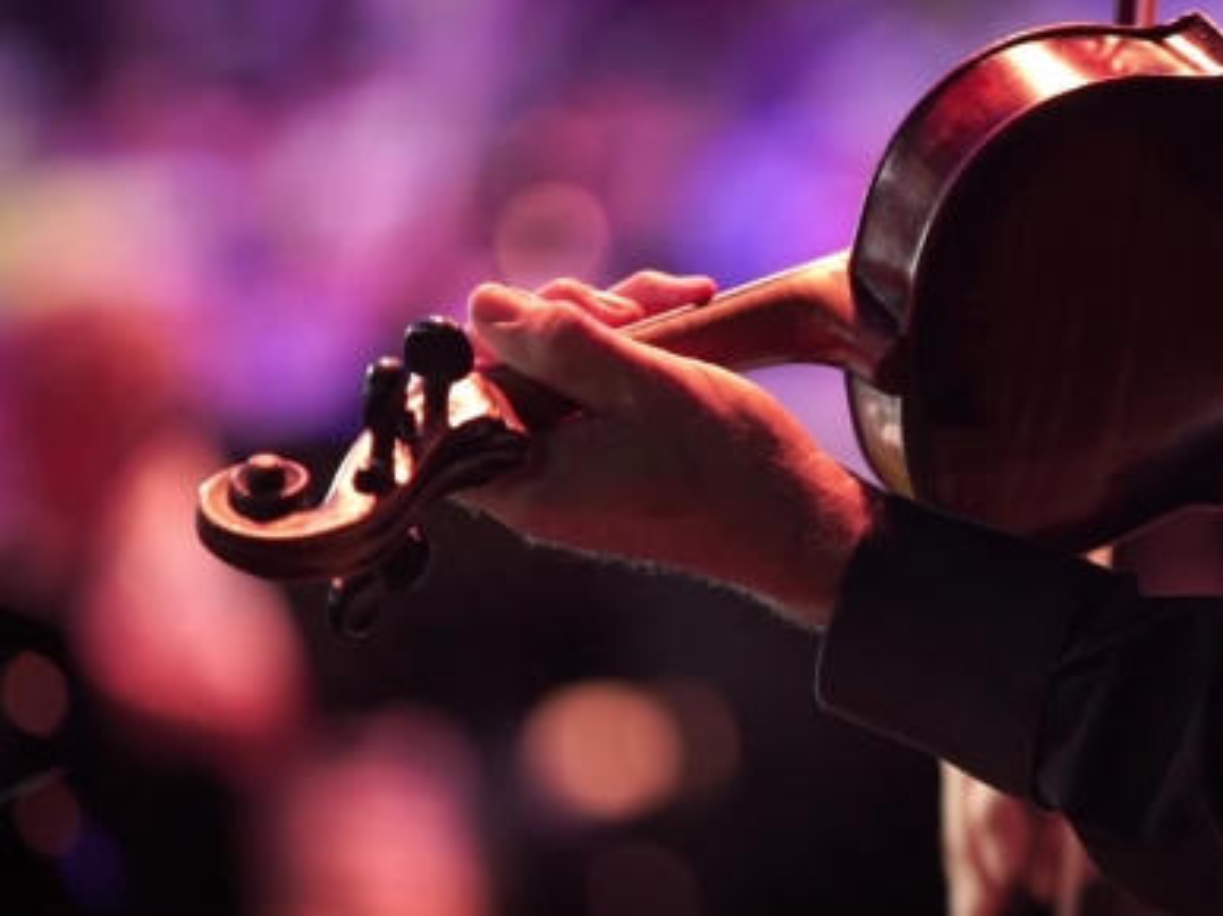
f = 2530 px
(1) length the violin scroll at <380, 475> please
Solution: 101 mm.
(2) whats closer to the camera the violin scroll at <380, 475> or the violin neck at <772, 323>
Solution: The violin scroll.
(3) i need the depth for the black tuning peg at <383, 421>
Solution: 747 mm.
